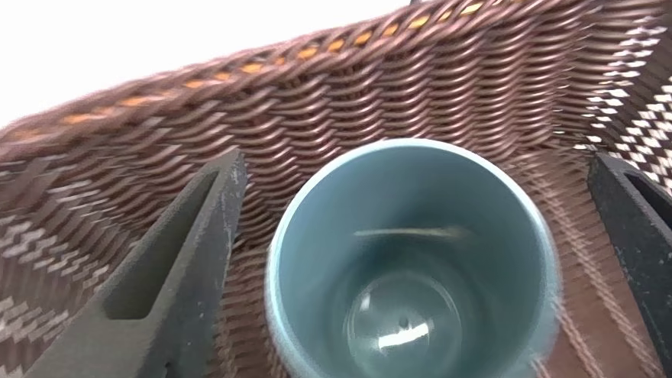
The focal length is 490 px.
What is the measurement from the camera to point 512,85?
0.728ft

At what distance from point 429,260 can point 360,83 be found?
0.076m

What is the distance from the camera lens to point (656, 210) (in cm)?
9.7

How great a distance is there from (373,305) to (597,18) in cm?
15.4

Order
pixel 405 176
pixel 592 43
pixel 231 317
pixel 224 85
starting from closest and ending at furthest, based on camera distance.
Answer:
pixel 405 176 < pixel 224 85 < pixel 592 43 < pixel 231 317

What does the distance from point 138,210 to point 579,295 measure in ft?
0.684

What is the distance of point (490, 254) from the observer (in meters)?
0.163

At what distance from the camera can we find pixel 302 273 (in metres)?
0.156

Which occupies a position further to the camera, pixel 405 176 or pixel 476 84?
pixel 476 84

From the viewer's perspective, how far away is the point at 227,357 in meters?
0.235

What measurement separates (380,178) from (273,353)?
118mm

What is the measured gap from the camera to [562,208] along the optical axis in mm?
246

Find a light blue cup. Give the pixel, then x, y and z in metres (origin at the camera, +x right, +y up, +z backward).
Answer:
(412, 287), at (0.032, -0.040, -0.198)

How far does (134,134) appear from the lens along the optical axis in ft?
0.630

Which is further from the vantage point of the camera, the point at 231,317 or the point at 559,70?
the point at 231,317

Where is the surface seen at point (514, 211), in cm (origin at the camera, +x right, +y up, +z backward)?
(5.2, -0.6, -14.0)

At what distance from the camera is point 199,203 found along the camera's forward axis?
106mm

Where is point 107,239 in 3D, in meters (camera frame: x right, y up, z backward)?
(-0.101, -0.022, -0.229)
